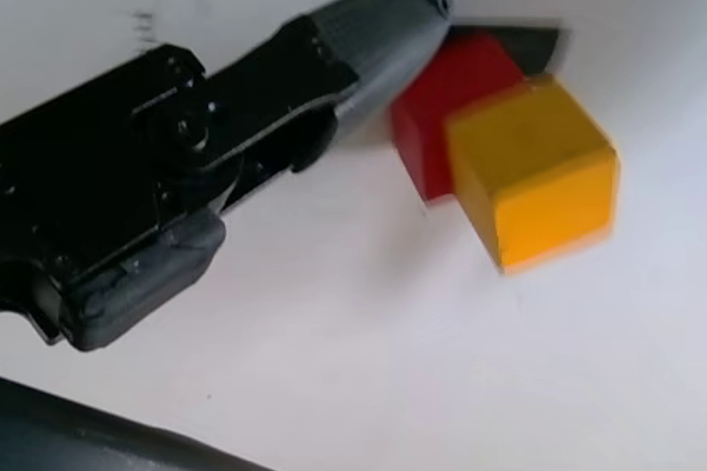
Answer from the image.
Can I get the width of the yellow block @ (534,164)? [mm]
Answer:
The yellow block @ (534,164) measures 59 millimeters across.
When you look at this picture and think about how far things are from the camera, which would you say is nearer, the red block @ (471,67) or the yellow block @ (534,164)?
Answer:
Looking at the red block @ (471,67) and the yellow block @ (534,164), the camera sits closer to the yellow block.
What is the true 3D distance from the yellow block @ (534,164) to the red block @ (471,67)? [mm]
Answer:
Taking depth into account, the yellow block @ (534,164) and the red block @ (471,67) are 68 millimeters apart.
